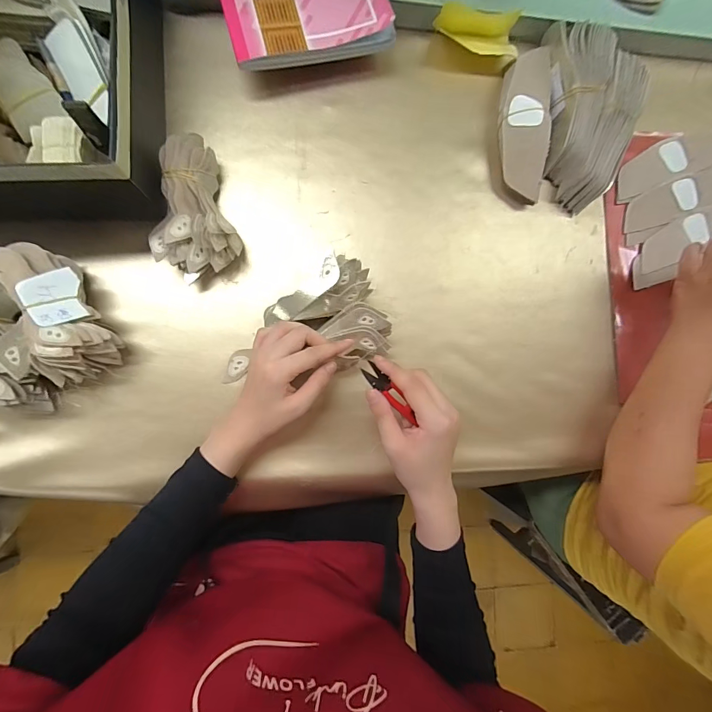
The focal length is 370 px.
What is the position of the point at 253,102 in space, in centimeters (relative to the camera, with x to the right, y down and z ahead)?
(-11.6, -28.7, 41.5)

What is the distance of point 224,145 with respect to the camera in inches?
16.08

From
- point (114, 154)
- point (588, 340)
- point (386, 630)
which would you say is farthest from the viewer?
point (588, 340)

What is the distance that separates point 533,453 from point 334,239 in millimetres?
343

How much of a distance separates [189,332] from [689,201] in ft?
2.06

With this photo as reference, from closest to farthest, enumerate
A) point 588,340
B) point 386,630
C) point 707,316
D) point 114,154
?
1. point 114,154
2. point 386,630
3. point 707,316
4. point 588,340

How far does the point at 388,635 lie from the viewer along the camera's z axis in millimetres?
325

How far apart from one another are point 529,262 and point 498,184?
0.332 ft

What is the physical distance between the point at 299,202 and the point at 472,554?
114.9 centimetres

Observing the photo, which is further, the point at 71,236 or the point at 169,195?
the point at 71,236

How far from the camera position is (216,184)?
39.0cm

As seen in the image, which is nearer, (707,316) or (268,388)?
(268,388)

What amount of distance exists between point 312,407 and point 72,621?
10.71 inches

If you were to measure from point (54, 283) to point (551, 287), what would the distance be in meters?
0.53

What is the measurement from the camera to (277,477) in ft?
1.33

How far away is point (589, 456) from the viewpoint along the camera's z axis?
1.430 feet

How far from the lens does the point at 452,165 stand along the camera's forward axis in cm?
43.6

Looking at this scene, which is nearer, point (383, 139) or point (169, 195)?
point (169, 195)

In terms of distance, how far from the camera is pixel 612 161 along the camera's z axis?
16.04 inches

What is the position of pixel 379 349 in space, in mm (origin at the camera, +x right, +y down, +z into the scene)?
(25, -7, 390)

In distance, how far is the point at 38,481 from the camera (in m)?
0.38

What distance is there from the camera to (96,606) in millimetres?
314

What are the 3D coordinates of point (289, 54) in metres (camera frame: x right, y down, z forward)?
(-0.068, -0.310, 0.377)
